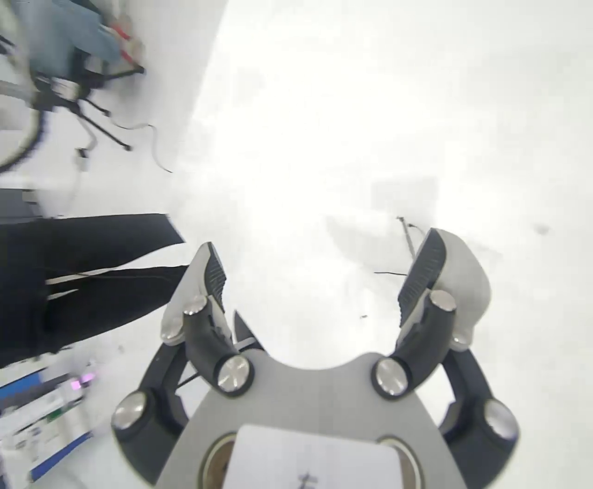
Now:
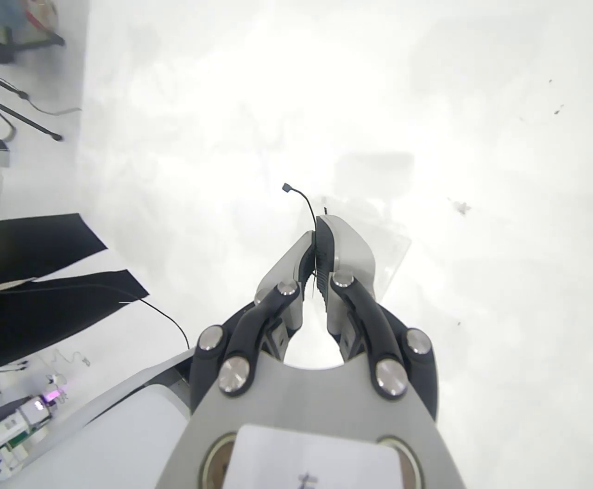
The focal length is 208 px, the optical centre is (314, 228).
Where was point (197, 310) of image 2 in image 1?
[263, 305]
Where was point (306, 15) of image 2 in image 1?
[401, 66]
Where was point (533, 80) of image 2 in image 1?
out of view
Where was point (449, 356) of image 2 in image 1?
[521, 369]
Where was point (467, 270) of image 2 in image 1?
[545, 288]
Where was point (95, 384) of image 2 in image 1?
[126, 371]
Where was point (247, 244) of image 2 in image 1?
[322, 250]
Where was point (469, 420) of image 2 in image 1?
[537, 432]
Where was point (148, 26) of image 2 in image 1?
[256, 69]
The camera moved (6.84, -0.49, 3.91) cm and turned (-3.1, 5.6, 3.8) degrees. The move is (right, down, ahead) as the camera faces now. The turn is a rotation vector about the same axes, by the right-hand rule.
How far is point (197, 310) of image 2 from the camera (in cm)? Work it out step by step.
Same point in image 1: (263, 305)
Lens distortion: small
Without the rotation = (263, 305) rotated by (3.1, -5.6, -3.8) degrees = (247, 298)
Disparity in x = 247 - 197 = 50 px
Pixels from centre = 247 - 314 = -67 px
Depth = (focal length × move right - pixels from centre × move ahead) / disparity = (208 × 6.84 - (-67) × 3.91) / 50 = (1422.72 - (-261.97)) / 50 = 1684.69 / 50 = 33.7 cm
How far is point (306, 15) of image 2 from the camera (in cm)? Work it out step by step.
Same point in image 1: (401, 66)
Lens distortion: small
Without the rotation = (401, 66) rotated by (3.1, -5.6, -3.8) degrees = (370, 48)
Disparity in x = 370 - 306 = 64 px
Pixels from centre = 370 - 314 = 56 px
Depth = (focal length × move right - pixels from centre × move ahead) / disparity = (208 × 6.84 - 56 × 3.91) / 64 = (1422.72 - 218.96) / 64 = 1203.76 / 64 = 18.8 cm
